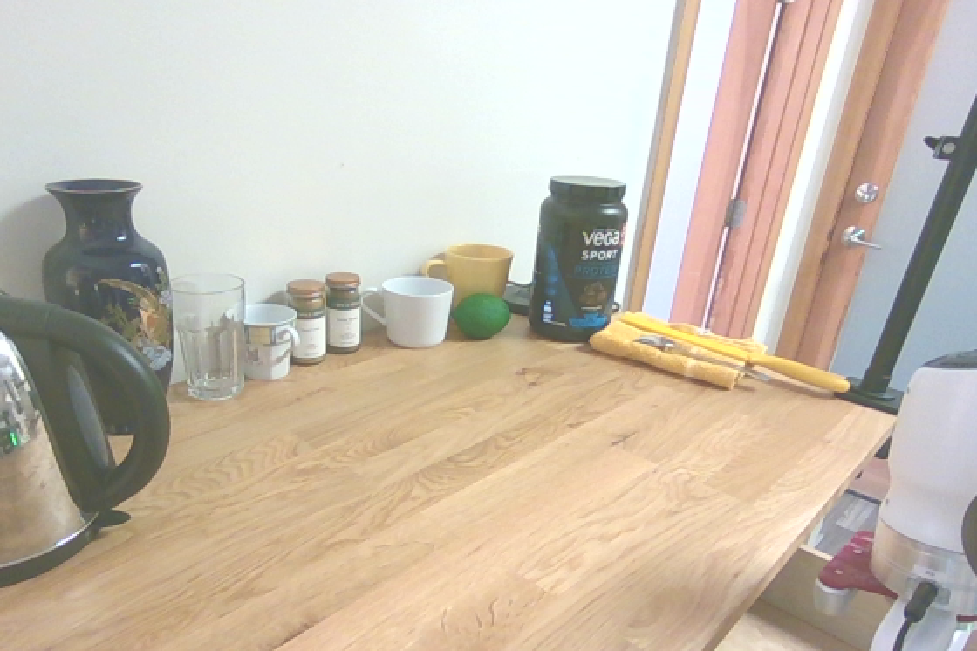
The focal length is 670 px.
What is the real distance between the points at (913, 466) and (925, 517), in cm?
3.6
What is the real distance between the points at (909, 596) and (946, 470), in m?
0.10
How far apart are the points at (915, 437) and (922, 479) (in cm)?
2.9
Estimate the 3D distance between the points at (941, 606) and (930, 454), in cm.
10.8
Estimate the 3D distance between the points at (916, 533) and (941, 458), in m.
0.06
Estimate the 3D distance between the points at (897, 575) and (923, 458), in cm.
9.1
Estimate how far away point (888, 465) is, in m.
0.49
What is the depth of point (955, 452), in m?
0.44
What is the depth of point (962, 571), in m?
0.45
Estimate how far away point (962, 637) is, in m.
0.52
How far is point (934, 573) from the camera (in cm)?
46.4
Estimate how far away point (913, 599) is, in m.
0.47
